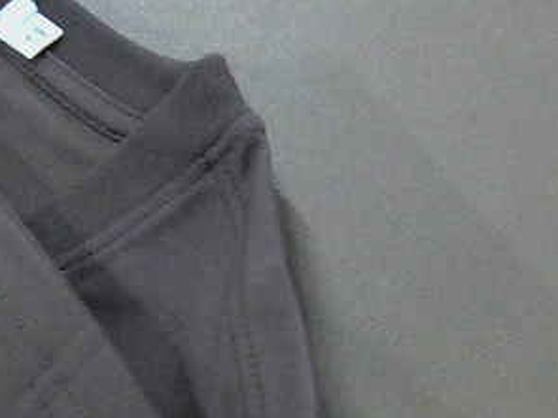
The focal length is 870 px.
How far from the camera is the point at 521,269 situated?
0.213m

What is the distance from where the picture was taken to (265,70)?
23.1cm

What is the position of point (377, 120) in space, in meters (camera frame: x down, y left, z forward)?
(-0.022, -0.024, 0.226)

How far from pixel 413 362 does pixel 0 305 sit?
103 millimetres

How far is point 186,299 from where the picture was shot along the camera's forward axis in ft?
0.699

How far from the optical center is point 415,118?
0.225 m

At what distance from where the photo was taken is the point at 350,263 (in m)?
0.216

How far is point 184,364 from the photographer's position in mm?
208

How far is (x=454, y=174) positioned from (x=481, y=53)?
3.2 cm

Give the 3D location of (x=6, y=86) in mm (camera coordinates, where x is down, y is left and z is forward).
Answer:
(-33, 73, 232)

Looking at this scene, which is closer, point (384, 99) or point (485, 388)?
point (485, 388)

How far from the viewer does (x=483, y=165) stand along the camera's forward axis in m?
0.221

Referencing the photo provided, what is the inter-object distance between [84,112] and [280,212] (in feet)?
0.191

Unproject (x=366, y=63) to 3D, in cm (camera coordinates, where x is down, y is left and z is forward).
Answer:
(-3.6, -2.1, 23.0)

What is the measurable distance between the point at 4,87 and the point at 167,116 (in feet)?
0.153

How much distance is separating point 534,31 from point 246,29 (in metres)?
0.071

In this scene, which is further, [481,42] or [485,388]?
[481,42]

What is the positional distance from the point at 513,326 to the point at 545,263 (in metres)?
0.017

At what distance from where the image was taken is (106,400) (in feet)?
0.676

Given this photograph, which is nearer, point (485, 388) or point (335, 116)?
point (485, 388)

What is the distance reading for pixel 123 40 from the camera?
0.232m
